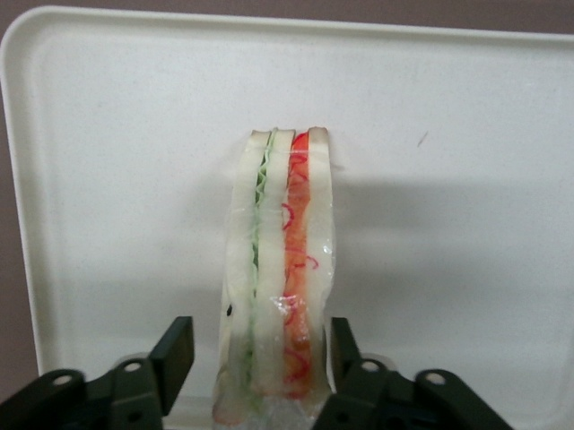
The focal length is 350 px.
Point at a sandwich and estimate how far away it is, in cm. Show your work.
Pixel: (273, 269)
Opposite edges: (224, 277), (332, 280)
Span in the image = sqrt((332 - 224)^2 + (280 - 277)^2) = 108 px
Physical span ≈ 4.5 cm
Depth = focal length * physical span / span in the image = 350 * 4.5 / 108 = 14.6 cm
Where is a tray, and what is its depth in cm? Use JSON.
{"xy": [467, 179], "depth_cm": 21.2}
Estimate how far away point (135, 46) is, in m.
0.20
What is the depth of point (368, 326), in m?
0.23
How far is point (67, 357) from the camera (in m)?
0.24
